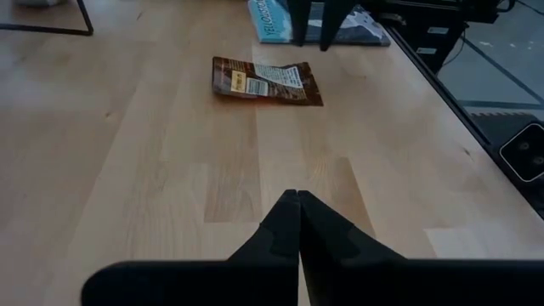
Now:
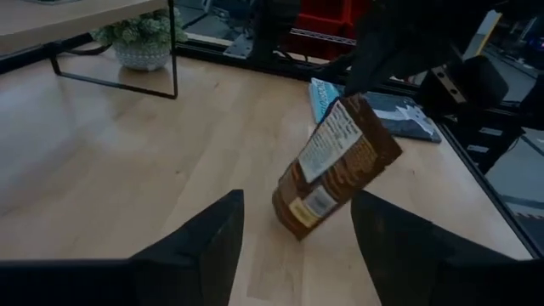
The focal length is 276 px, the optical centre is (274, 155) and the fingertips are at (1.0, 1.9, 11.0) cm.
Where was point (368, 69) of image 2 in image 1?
out of view
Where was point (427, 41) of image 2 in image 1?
out of view
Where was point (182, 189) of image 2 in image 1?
[115, 133]
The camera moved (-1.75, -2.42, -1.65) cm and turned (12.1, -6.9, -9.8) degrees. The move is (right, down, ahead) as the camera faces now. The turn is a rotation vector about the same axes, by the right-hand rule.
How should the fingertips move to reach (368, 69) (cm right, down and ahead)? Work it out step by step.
In image 1: out of view, so can't triangulate
Estimated depth ≈ 21.0 cm
Right of the camera = (x - centre x) · depth / focal length = (368 - 274) · 21.0 / 276 = 7.2 cm
Down from the camera = (y - centre y) · depth / focal length = (69 - 155) · 21.0 / 276 = -6.5 cm
From the fingertips = (right, down, depth) - fingertips = (7.2, -6.5, 21.0) - (1.0, 1.9, 11.0) = (6.2, -8.4, 10.0) cm
Between the fingers? no
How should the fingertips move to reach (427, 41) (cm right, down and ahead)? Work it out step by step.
In image 1: out of view, so can't triangulate
Estimated depth ≈ 20.9 cm
Right of the camera ≈ 11.7 cm
Down from the camera ≈ -8.8 cm
From the fingertips = (right, down, depth) - fingertips = (11.7, -8.8, 20.9) - (1.0, 1.9, 11.0) = (10.7, -10.7, 9.9) cm
Between the fingers? no
